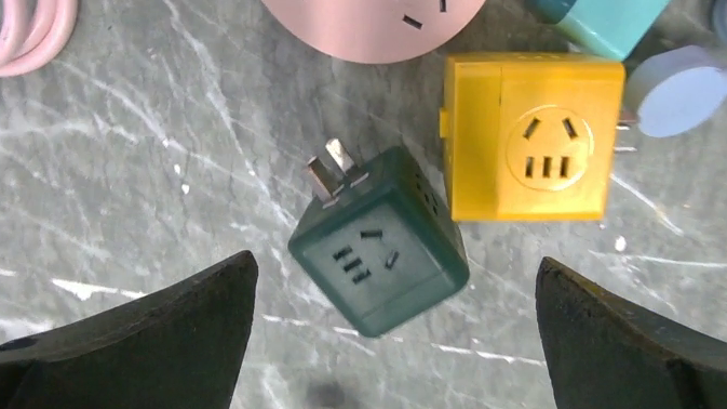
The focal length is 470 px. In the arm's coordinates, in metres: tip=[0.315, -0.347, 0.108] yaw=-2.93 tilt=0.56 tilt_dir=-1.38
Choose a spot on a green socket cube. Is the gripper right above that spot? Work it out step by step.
Green socket cube: at (376, 242)
Going straight down, the gripper lands at: (398, 226)
Offset right in the image ~ -0.009 m
Offset up in the image ~ -0.007 m
Image right, in the arm's axes = (cos(yaw), sin(yaw)) = (cos(-2.93), sin(-2.93)) = (-0.978, -0.210)
Image up, in the arm's axes = (-sin(yaw), cos(yaw)) = (0.210, -0.978)
Move = offset right * image right + offset up * image up = -0.009 * (-0.978, -0.210) + (-0.007) * (0.210, -0.978) = (0.007, 0.009) m
Target = tip + move = (0.315, -0.347) + (0.007, 0.009) = (0.322, -0.338) m
Distance to move = sqrt(0.007**2 + 0.009**2) = 0.011 m
Lined up (within 0.02 m)? 0.011 < 0.02, so yes
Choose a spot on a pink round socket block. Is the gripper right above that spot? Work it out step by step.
Pink round socket block: at (373, 2)
Going straight down, the gripper lands at: (398, 226)
Offset right in the image ~ -0.010 m
Offset up in the image ~ 0.081 m
Image right, in the arm's axes = (cos(yaw), sin(yaw)) = (cos(-2.93), sin(-2.93)) = (-0.978, -0.210)
Image up, in the arm's axes = (-sin(yaw), cos(yaw)) = (0.210, -0.978)
Move = offset right * image right + offset up * image up = -0.010 * (-0.978, -0.210) + 0.081 * (0.210, -0.978) = (0.027, -0.077) m
Target = tip + move = (0.315, -0.347) + (0.027, -0.077) = (0.342, -0.424) m
Distance to move = sqrt(0.027**2 + (-0.077)**2) = 0.082 m
Lined up (within 0.02 m)? 0.082 >= 0.02, so no
